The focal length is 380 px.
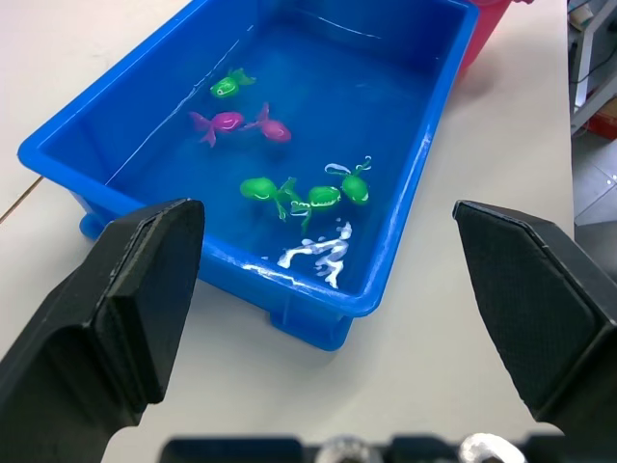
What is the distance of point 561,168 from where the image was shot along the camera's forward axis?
350mm

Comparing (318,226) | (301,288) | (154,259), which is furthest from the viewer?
(318,226)

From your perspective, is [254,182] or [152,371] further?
[254,182]

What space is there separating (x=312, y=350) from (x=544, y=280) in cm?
18.1

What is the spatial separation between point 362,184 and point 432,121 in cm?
6.0

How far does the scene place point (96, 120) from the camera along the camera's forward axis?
8.62 inches

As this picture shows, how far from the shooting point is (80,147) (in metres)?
0.217

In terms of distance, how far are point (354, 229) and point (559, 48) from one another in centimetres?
39.8

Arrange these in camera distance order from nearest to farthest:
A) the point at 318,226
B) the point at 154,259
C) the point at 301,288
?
the point at 154,259
the point at 301,288
the point at 318,226

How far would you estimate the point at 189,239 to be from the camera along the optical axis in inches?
3.36

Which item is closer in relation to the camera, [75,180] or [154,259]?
[154,259]

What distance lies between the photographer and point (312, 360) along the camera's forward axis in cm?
22.8

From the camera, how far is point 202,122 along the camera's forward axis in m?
0.284

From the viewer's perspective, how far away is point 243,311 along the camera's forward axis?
0.234 meters

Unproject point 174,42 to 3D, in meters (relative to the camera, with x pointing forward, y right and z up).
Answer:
(0.253, -0.090, 0.126)

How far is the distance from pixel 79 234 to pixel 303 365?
0.164 meters

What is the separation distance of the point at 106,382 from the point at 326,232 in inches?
7.72

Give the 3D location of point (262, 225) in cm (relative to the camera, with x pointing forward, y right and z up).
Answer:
(24.8, -3.0, 0.3)

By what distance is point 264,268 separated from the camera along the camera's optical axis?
17.9cm

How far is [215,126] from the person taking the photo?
0.923 ft

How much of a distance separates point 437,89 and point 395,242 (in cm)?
12.8

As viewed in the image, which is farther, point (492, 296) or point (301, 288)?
point (301, 288)

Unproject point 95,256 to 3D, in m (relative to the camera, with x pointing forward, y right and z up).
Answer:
(0.064, -0.036, -0.004)
